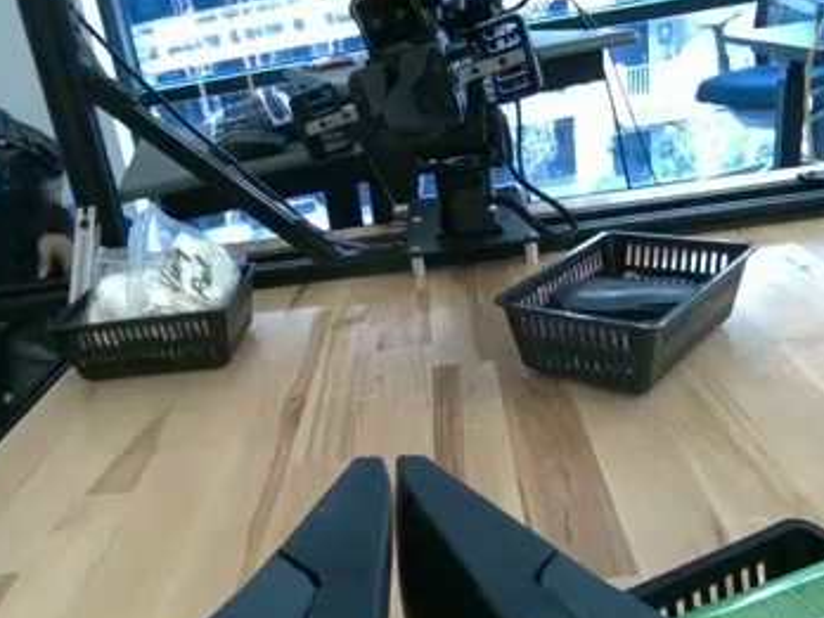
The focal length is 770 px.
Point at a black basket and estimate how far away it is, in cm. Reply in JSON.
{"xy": [604, 351], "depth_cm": 46.3}
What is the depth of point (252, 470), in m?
0.464
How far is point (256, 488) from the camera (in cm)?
44.3
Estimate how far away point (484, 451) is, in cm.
44.0
